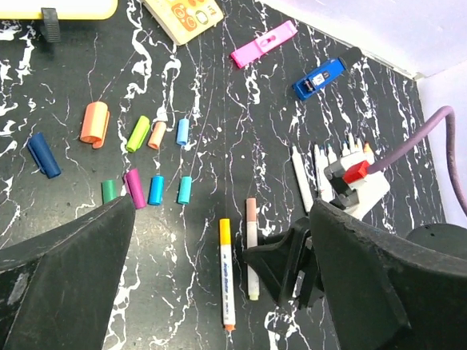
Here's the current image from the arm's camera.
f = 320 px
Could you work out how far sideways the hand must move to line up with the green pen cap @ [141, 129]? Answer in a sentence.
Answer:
The sideways correction needed to align the end effector with the green pen cap @ [141, 129] is 8.9 cm left.
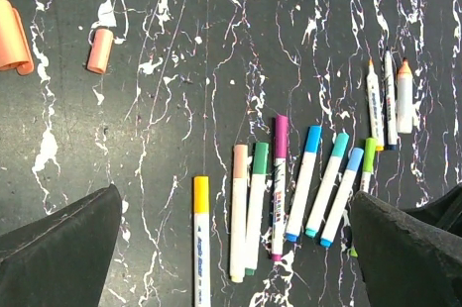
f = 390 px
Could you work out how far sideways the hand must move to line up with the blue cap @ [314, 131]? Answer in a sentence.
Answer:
The sideways correction needed to align the end effector with the blue cap @ [314, 131] is 8.1 cm right.
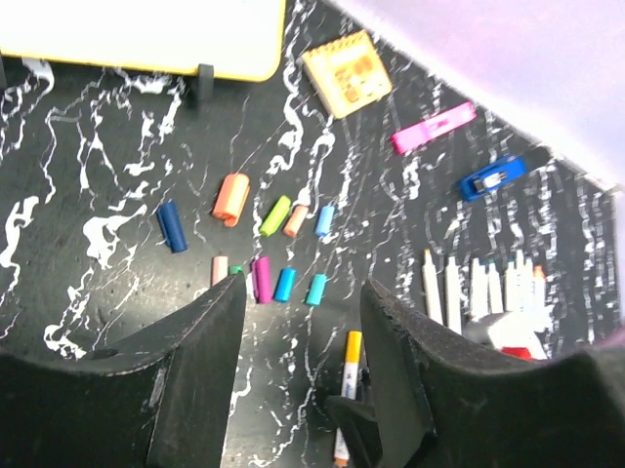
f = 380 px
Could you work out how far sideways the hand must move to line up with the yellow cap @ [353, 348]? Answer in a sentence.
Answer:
The sideways correction needed to align the end effector with the yellow cap @ [353, 348] is 4.8 cm right.
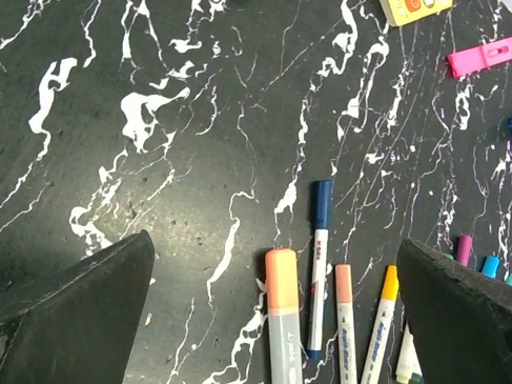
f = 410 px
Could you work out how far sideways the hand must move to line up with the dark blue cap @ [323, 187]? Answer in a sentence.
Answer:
The sideways correction needed to align the end effector with the dark blue cap @ [323, 187] is 3.7 cm right.
